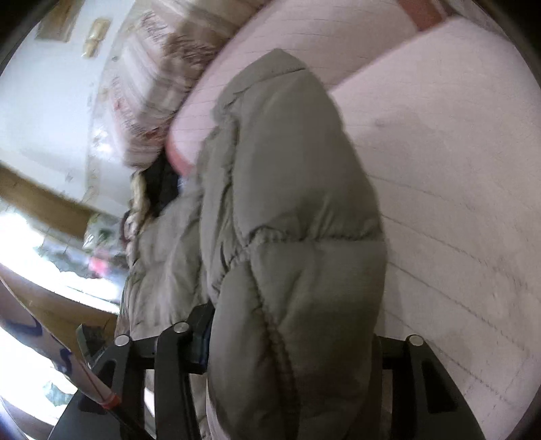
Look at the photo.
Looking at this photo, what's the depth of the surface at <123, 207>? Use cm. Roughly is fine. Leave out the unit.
116
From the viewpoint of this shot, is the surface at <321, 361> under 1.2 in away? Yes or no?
no
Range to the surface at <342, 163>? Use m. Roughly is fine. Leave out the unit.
0.09
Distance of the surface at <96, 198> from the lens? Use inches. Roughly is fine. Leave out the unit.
40
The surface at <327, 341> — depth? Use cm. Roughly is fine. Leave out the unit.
6
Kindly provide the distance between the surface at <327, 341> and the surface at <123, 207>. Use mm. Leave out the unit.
1496
